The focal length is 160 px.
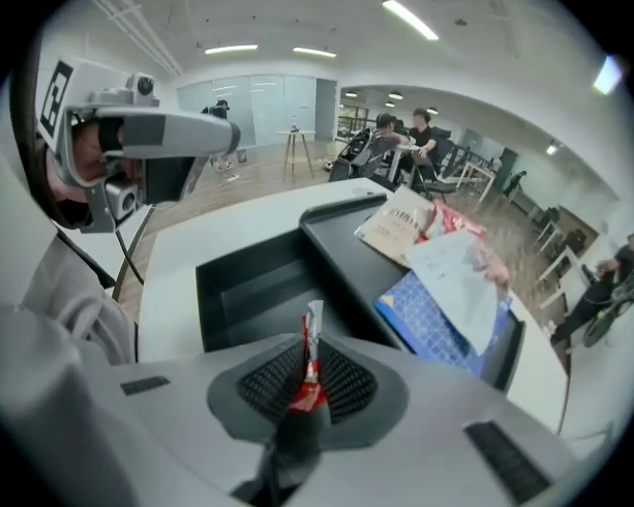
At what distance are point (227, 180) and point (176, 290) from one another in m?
2.898

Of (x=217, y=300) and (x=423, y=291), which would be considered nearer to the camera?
(x=423, y=291)

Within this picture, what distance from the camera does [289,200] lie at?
350mm

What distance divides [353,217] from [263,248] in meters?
0.106

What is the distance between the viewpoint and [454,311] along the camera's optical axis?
83 mm

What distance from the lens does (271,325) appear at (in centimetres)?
16.0

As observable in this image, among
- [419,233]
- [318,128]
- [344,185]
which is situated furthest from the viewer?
[318,128]

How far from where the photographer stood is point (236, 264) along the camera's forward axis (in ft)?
0.517

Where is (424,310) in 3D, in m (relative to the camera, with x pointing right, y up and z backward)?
(0.074, -0.039, -0.091)

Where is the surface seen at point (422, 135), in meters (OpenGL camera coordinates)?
(1.360, 1.528, -1.514)

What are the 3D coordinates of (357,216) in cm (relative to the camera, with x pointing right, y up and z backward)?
(4.7, 4.3, -17.7)

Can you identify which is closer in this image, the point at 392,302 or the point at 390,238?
the point at 392,302

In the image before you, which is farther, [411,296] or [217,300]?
[217,300]

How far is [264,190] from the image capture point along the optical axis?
206.9 centimetres

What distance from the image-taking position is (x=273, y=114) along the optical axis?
3.802 meters

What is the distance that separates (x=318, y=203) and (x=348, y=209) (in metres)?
0.183

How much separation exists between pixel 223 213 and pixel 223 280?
0.675 feet

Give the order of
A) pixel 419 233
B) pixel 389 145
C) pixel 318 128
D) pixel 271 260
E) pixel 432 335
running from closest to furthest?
pixel 432 335 < pixel 419 233 < pixel 271 260 < pixel 389 145 < pixel 318 128

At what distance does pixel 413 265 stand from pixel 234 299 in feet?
0.634

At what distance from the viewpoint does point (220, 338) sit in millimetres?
125

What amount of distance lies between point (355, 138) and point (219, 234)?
1.799 m

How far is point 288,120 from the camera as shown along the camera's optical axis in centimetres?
409.6

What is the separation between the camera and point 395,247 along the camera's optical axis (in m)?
0.138
